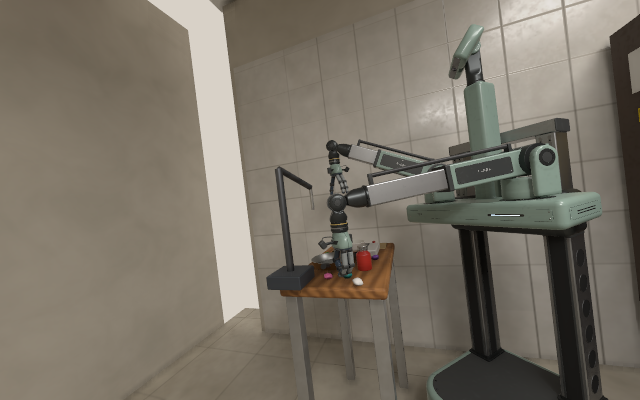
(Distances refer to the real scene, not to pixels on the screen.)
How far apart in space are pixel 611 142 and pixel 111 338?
324.9 centimetres

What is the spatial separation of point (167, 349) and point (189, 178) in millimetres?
1437

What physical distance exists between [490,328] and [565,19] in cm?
180.0

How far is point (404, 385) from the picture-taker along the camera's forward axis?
136.5 cm

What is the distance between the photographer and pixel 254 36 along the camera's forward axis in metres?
2.07

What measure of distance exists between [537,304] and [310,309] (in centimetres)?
156.3

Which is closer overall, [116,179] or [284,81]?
[116,179]

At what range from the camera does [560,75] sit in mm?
1372

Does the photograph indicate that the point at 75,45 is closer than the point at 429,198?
No

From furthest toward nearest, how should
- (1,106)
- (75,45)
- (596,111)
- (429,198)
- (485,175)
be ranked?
(75,45) → (596,111) → (1,106) → (429,198) → (485,175)

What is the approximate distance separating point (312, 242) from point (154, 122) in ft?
5.46

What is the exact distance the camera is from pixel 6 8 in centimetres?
125.4

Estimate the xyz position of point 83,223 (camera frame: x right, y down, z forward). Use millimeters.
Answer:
(-1475, 147, 1452)

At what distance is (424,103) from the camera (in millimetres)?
1622

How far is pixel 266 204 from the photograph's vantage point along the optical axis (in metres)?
2.09

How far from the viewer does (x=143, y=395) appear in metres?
1.56

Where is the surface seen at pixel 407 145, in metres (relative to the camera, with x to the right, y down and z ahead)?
(0.628, -0.391, 1.671)

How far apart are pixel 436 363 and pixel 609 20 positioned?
224.5 centimetres

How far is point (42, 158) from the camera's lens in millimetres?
1317

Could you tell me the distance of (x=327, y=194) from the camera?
1891 millimetres

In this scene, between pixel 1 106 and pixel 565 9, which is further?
pixel 565 9

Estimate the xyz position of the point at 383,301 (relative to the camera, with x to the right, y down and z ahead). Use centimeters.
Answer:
(21.1, 33.7, 77.3)

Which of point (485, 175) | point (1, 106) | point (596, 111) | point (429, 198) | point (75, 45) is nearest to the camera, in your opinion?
point (485, 175)
